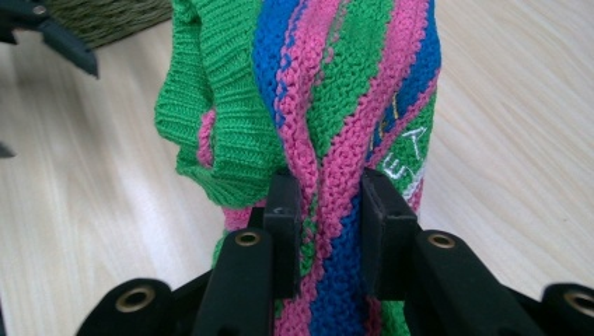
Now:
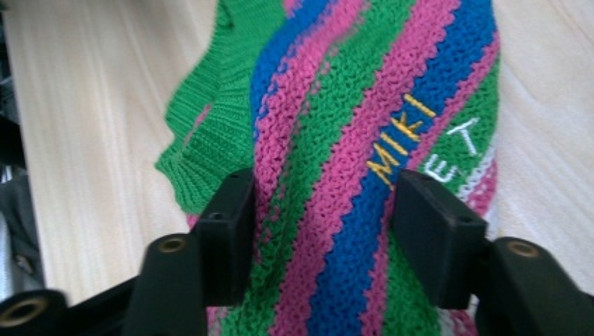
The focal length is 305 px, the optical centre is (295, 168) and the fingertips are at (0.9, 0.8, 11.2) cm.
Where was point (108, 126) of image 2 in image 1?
[54, 196]
